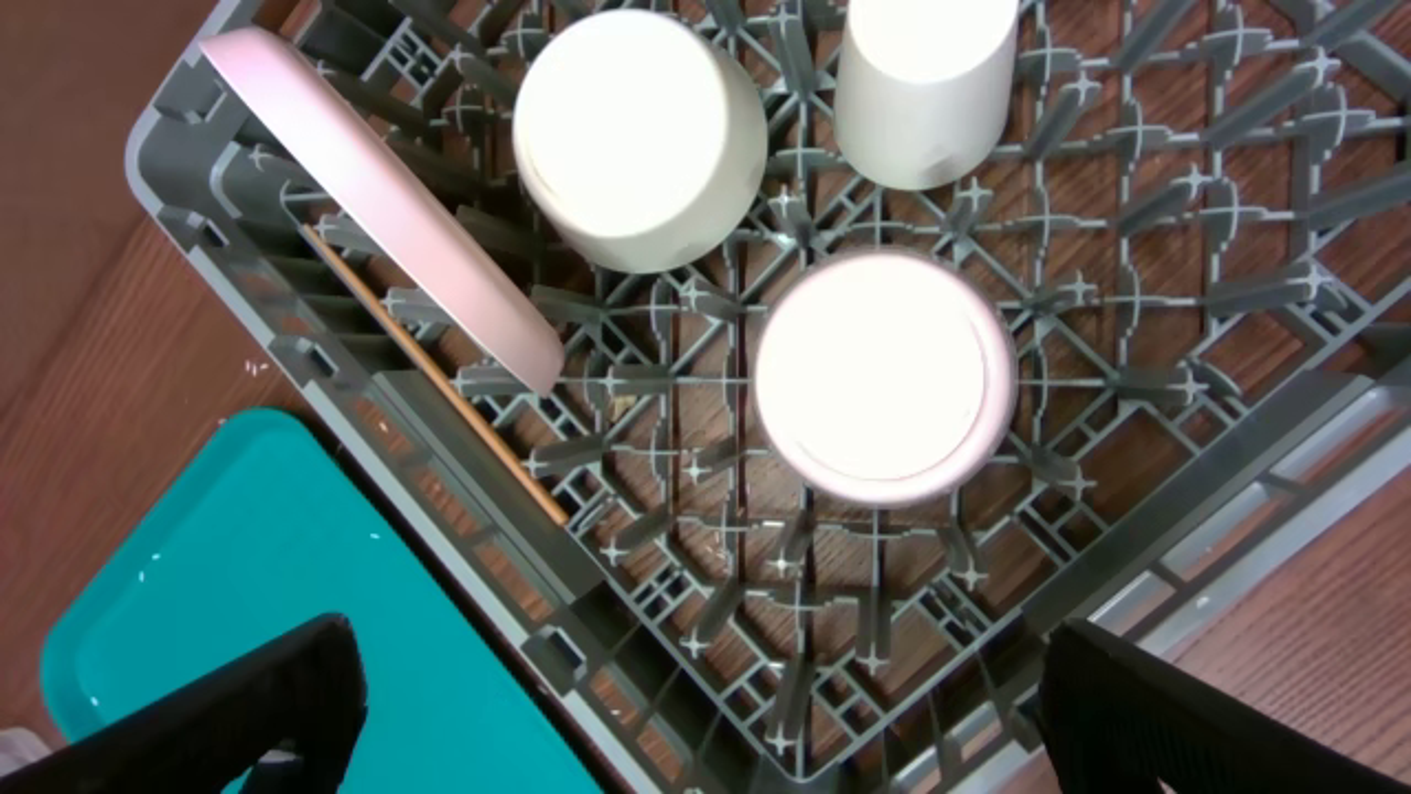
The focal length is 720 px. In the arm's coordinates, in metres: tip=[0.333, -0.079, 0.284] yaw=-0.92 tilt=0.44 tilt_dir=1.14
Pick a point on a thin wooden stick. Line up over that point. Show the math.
Thin wooden stick: at (369, 301)
Where the gripper would land: (809, 460)
Error right in the image ≈ -0.263 m
Error up in the image ≈ 0.076 m
Image right, in the arm's axes = (cos(yaw), sin(yaw)) = (cos(-0.92), sin(-0.92)) = (0.606, -0.796)
Image up, in the arm's axes = (-sin(yaw), cos(yaw)) = (0.796, 0.606)
Move = error right × image right + error up × image up = -0.263 × (0.606, -0.796) + 0.076 × (0.796, 0.606) = (-0.099, 0.255) m
Goal = tip + move = (0.333, -0.079) + (-0.099, 0.255) = (0.234, 0.176) m
Length of the move = √((-0.099)² + 0.255²) = 0.274 m
Already lined up (within 0.02 m)? 0.274 ≥ 0.02, so no
